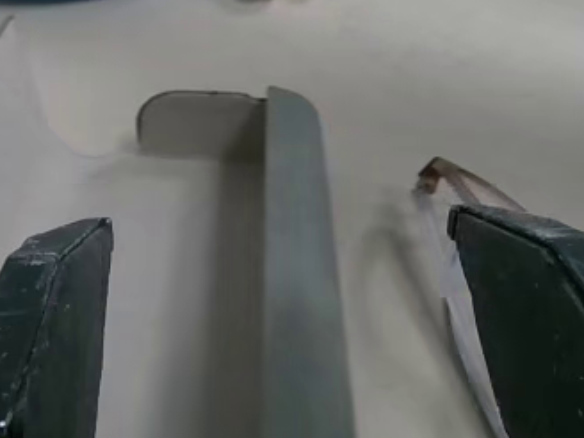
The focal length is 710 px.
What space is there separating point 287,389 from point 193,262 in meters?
0.065

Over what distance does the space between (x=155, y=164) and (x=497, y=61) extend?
0.151 meters

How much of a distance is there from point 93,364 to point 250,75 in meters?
0.187

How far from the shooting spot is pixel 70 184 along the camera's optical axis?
0.652 feet

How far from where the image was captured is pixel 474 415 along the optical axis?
0.162 m

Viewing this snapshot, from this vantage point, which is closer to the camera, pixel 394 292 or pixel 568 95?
pixel 394 292

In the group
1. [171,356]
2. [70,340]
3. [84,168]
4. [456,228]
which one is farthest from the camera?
[84,168]

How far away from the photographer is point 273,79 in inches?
10.31

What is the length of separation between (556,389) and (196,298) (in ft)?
0.355

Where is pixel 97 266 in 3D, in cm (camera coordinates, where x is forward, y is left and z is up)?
(9.9, 2.8, -0.7)

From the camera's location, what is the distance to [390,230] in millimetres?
202

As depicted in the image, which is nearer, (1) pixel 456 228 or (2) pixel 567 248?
(2) pixel 567 248

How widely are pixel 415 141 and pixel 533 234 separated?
153 millimetres

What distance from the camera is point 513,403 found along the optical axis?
0.091 meters

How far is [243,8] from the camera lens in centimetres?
30.3

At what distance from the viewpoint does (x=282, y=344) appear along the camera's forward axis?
0.435 feet

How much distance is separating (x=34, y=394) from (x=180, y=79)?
0.670 ft

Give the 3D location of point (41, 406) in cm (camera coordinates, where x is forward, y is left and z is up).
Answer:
(6.6, 2.4, -1.8)

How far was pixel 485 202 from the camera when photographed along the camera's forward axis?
0.609ft

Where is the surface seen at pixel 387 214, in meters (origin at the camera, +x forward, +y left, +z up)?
(0.208, -0.027, 0.002)

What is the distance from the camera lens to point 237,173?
20.9 cm

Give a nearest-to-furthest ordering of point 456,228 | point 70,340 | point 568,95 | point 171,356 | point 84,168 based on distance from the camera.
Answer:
1. point 70,340
2. point 456,228
3. point 171,356
4. point 84,168
5. point 568,95

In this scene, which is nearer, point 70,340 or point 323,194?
point 70,340
